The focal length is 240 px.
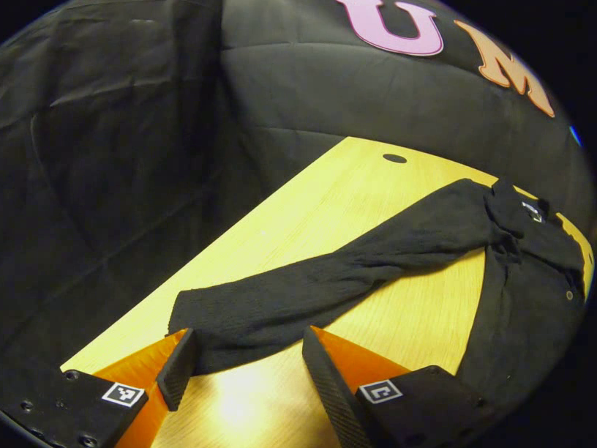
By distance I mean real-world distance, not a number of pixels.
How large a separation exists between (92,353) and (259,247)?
159mm

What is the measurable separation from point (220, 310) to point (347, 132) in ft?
2.043

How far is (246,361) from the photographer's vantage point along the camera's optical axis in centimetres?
10.7

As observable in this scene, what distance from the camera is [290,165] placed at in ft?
2.362

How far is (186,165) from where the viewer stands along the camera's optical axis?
0.492 metres

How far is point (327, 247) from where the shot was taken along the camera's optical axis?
191 mm

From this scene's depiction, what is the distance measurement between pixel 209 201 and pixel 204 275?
497 millimetres

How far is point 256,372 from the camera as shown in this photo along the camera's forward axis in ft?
0.333

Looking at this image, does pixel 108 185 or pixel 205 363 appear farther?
pixel 108 185

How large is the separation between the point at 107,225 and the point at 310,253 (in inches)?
15.38

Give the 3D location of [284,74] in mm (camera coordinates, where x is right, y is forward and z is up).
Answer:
(-11, 552, 502)

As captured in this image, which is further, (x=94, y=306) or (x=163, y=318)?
(x=94, y=306)

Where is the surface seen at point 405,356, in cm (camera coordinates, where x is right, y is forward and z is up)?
(7.4, 11.2, -9.0)

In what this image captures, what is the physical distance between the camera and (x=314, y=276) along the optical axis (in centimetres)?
16.0

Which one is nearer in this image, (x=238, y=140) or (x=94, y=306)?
(x=94, y=306)

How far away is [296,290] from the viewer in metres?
0.148

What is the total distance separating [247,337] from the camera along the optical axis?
0.386 ft

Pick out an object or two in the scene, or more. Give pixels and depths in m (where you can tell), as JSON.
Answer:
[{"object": "black long-sleeved button-front garment", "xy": [519, 293]}, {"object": "pale yellow wooden worktop", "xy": [322, 212], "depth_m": 0.236}]
